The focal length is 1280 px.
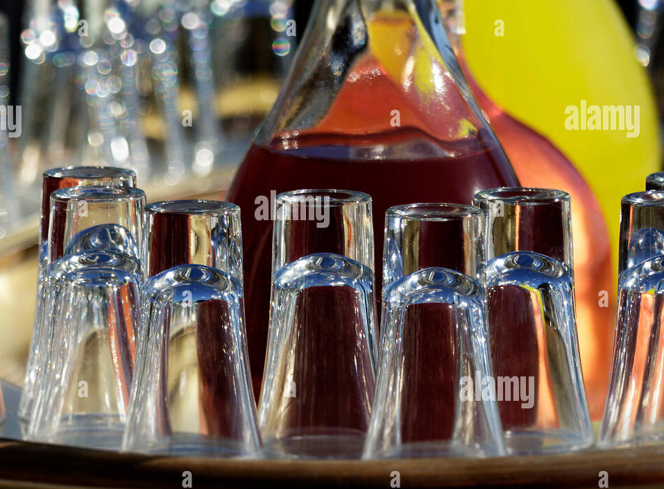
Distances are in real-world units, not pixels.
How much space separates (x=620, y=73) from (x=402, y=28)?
0.14 meters

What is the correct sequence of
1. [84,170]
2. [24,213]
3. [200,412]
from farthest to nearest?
[24,213] > [84,170] > [200,412]

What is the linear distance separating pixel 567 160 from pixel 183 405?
0.67 ft

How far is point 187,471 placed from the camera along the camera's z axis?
1.00 ft

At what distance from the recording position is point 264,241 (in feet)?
1.33

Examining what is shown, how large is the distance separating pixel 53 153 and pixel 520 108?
48cm

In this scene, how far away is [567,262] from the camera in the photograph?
365mm

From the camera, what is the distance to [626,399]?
0.35 meters

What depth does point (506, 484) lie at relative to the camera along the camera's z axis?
304 millimetres

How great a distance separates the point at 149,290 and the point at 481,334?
0.09 metres

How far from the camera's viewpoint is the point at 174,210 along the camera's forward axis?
344 mm

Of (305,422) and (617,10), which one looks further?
(617,10)

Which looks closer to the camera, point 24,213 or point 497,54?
point 497,54

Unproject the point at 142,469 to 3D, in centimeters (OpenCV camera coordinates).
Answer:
(-5, 5, 31)

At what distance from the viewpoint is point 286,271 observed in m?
0.35

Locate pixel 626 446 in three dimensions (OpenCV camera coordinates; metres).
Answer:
(0.07, 0.05, 0.33)

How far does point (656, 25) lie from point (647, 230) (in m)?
0.76

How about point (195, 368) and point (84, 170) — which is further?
point (84, 170)

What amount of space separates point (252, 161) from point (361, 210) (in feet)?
0.28

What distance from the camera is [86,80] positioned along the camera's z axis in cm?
87

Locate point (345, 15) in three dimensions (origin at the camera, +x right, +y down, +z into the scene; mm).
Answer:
(5, -76, 426)

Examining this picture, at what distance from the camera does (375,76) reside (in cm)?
41

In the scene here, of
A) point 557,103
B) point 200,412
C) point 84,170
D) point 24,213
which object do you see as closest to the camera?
point 200,412
